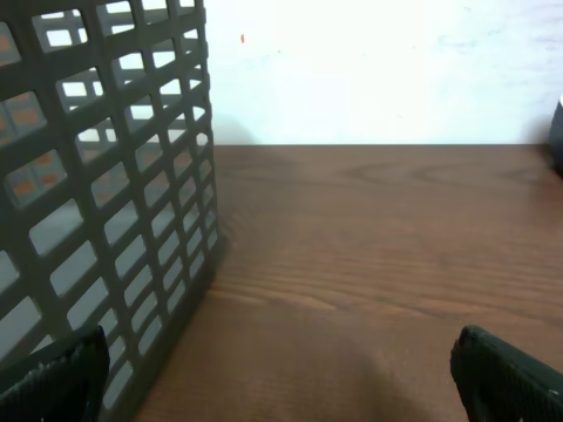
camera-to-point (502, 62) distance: 20.0 inches
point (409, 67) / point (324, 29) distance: 5.1 inches
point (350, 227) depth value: 16.4 inches
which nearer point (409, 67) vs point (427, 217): point (427, 217)
